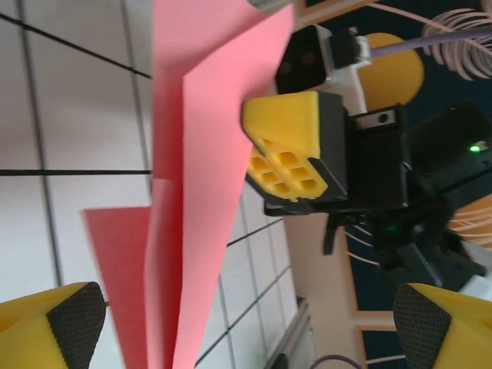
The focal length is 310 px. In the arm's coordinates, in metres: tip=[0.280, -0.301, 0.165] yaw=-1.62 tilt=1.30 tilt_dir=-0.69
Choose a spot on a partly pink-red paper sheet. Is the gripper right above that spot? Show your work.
Partly pink-red paper sheet: pixel (188, 222)
Where the gripper would land: (153, 299)
Error right in the image: about 0.002 m
Error up in the image: about 0.028 m
Image right, in the arm's axes = (cos(yaw), sin(yaw)) = (cos(-1.62), sin(-1.62)) = (-0.049, -0.999)
Image up, in the arm's axes = (-sin(yaw), cos(yaw)) = (0.999, -0.049)
Move = error right * image right + error up * image up = 0.002 * (-0.049, -0.999) + 0.028 * (0.999, -0.049) = (0.028, -0.003) m
New position = tip + move = (0.280, -0.301) + (0.028, -0.003) = (0.308, -0.304) m
Distance to move = sqrt(0.028^2 + (-0.003)^2) = 0.028 m
Lined up (within 0.02 m)? 0.028 >= 0.02, so no
